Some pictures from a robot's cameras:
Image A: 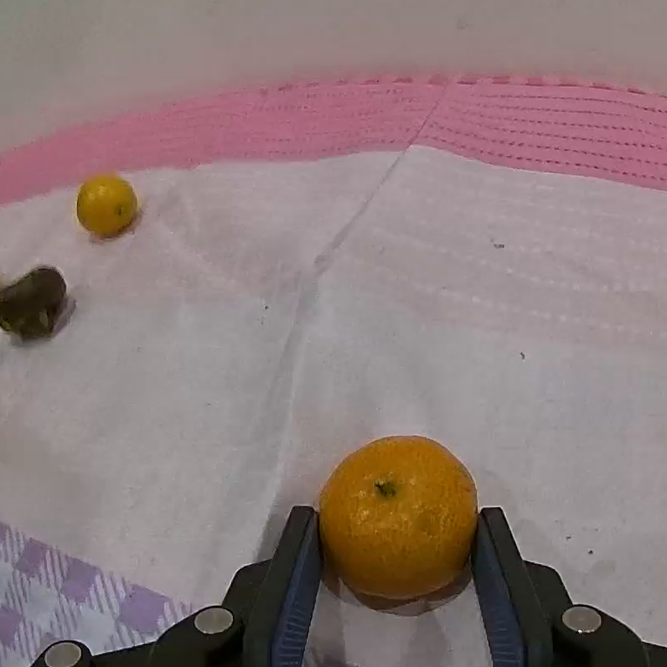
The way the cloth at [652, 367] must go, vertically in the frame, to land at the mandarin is down.
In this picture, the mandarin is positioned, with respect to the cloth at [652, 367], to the left.
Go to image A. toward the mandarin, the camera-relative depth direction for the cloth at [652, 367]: closer
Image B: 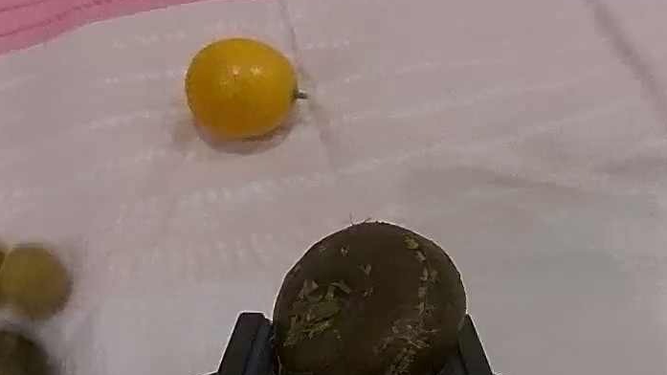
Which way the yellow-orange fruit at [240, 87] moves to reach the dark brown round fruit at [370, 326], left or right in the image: right.
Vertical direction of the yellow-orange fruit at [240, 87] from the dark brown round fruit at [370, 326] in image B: up
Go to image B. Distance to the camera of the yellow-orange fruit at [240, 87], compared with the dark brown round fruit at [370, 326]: farther.
